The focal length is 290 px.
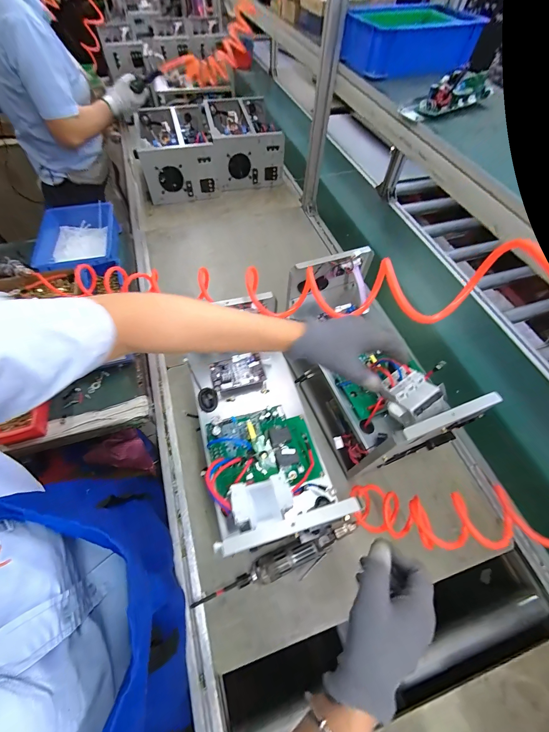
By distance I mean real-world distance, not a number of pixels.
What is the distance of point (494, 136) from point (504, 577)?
0.87m

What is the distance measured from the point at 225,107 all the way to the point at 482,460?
154.0cm

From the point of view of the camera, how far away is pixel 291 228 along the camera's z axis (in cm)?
108.6

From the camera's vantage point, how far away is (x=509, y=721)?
0.44m

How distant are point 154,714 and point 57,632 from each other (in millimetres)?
360

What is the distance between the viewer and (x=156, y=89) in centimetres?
128.1

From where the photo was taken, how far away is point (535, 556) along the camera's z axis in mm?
565

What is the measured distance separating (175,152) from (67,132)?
32.0 centimetres

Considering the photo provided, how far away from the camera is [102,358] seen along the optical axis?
11.01 inches

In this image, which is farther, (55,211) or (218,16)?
(218,16)

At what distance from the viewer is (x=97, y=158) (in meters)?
1.05

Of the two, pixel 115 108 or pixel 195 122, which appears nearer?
pixel 115 108

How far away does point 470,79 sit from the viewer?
24.54 inches

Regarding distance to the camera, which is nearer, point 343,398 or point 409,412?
point 409,412

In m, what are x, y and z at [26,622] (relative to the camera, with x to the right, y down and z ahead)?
(-0.162, 0.168, 0.179)

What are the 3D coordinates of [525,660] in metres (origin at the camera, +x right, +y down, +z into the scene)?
(0.420, 0.496, 0.485)

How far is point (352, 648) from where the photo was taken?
0.26 metres

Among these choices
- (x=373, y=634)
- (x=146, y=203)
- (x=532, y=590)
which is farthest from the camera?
(x=146, y=203)

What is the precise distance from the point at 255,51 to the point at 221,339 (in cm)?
253.8

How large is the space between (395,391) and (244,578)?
416 millimetres

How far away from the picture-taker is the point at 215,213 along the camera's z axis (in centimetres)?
109.1

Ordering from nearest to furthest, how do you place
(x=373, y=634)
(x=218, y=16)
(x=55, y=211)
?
1. (x=373, y=634)
2. (x=55, y=211)
3. (x=218, y=16)

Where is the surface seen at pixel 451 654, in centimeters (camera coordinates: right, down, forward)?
(30.4, 49.9, 49.5)
